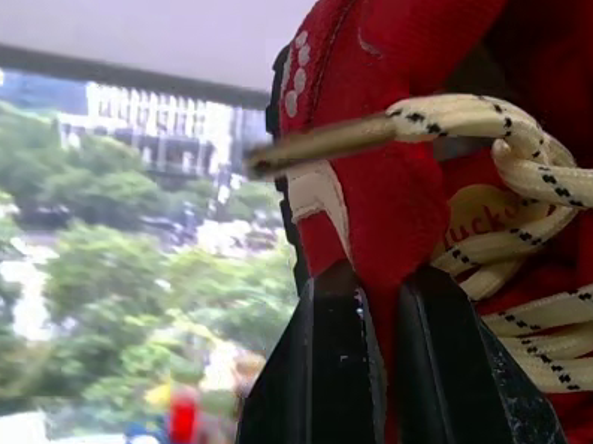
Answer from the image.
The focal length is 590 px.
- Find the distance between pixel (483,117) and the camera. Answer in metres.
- ~0.081 metres
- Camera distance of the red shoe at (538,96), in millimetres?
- ~99 millimetres
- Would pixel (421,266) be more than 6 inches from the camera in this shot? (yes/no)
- no
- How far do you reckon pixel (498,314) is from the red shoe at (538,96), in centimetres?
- ~3.8 centimetres
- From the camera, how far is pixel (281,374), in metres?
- ~0.070 metres
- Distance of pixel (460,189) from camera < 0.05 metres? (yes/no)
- no
